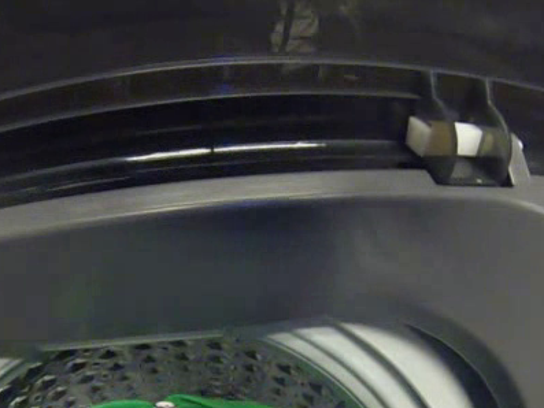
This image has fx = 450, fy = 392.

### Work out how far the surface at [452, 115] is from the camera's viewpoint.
12 centimeters

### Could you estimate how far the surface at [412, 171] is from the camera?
12 centimeters

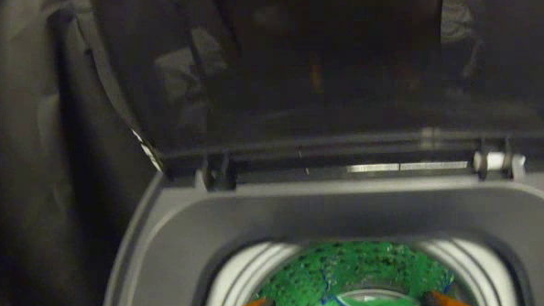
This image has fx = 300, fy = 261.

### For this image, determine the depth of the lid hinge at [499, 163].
16 centimeters

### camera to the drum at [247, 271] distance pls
24 centimeters

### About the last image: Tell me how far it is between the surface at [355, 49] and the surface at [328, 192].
11 centimeters

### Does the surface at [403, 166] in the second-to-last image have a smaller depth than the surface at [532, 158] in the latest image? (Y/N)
Y

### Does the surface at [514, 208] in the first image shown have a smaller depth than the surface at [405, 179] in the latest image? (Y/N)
Y

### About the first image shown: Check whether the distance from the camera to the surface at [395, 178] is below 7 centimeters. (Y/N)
N

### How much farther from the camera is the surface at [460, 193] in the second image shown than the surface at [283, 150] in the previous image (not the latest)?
5 centimeters

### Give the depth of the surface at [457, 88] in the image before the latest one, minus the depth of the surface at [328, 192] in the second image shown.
-8 centimeters

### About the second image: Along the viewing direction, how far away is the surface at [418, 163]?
19 centimeters

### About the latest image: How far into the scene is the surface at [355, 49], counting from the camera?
19 centimeters

